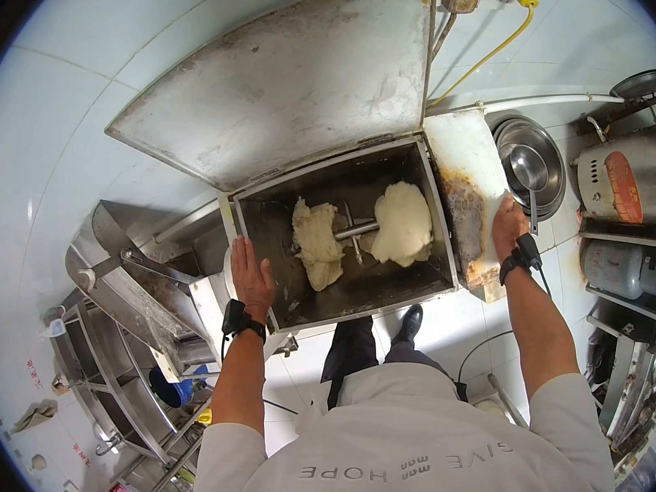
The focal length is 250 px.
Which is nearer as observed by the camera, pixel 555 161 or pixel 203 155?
pixel 203 155

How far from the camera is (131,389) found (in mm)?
920

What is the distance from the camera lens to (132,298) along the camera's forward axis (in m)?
0.555

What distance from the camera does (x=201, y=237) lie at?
99.8 cm

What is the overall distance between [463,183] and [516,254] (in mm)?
173

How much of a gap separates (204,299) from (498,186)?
70.0 centimetres

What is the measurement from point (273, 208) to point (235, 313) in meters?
0.360

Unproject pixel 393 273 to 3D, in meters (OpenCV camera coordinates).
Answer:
(0.198, 0.083, 0.743)

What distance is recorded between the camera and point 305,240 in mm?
709

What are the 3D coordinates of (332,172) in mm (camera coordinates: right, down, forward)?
(13, -216, 727)

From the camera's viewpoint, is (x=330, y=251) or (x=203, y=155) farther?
(x=330, y=251)

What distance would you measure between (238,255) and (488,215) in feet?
1.716

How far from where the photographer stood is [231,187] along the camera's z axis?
0.506 meters

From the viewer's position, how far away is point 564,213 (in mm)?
1060

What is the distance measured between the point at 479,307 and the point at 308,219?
1.099 meters

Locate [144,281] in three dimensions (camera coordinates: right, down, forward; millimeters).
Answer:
(-382, 71, 421)

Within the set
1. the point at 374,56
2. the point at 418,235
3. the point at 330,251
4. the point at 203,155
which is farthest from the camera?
the point at 330,251

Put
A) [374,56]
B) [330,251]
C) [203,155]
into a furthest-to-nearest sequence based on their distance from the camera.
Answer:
[330,251]
[203,155]
[374,56]

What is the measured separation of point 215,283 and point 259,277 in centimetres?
15.3

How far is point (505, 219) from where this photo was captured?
396 mm

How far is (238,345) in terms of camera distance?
15.74 inches

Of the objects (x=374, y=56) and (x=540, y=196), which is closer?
(x=374, y=56)

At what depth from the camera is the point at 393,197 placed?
1.879 feet
